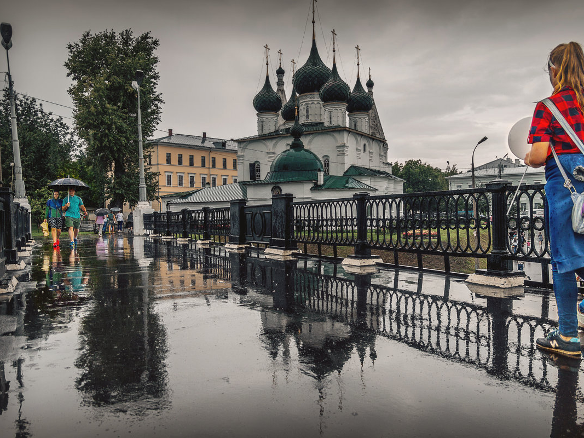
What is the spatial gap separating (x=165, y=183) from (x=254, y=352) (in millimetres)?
70270

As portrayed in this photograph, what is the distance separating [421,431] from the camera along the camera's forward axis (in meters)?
2.03

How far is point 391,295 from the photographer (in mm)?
5336

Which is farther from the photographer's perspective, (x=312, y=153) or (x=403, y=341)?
(x=312, y=153)

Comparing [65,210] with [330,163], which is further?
[330,163]

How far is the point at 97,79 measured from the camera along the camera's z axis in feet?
117

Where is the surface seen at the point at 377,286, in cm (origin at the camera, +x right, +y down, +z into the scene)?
(124, 97, 600)

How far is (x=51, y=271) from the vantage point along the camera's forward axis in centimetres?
842

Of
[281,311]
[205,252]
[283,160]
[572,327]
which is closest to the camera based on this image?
[572,327]

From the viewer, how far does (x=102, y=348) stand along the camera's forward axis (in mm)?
3444

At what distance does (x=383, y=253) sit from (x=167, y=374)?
28.4 meters

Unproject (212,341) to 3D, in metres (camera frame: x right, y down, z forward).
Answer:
(-0.68, 1.04, 3.61)

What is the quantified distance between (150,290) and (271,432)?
450 centimetres

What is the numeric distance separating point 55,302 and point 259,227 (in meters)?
6.94

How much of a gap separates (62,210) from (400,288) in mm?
11750

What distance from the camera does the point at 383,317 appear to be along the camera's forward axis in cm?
428

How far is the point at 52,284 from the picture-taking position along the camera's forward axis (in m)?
6.79

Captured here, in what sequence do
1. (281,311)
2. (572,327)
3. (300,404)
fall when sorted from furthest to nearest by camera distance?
(281,311) → (572,327) → (300,404)

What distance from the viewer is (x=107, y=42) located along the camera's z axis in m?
38.4

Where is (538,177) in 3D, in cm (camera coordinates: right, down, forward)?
(3735, -626, 6245)

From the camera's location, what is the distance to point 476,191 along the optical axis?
5.87m

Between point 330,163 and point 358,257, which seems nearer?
point 358,257

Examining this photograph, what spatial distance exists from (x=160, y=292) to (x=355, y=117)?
5467cm
